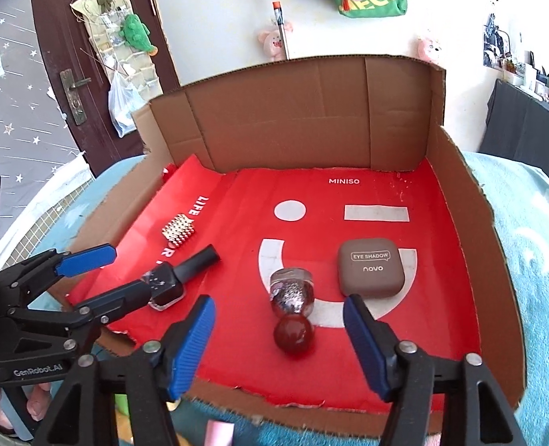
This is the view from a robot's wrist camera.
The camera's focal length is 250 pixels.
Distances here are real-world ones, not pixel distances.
Query: Length of the straight line joining point (x=350, y=379) and point (x=326, y=114)?
Result: approximately 9.6 inches
Query: How far back from the lens is point (x=363, y=214)?
Result: approximately 8.9 inches
Query: What distance separates point (x=326, y=114) from the camera?
Result: approximately 9.5 inches
Query: point (x=128, y=66) further from lens than point (x=331, y=215)
(yes/no)
Result: yes
Query: distance from point (x=331, y=215) to point (x=128, y=66)?
Result: approximately 47.3 inches
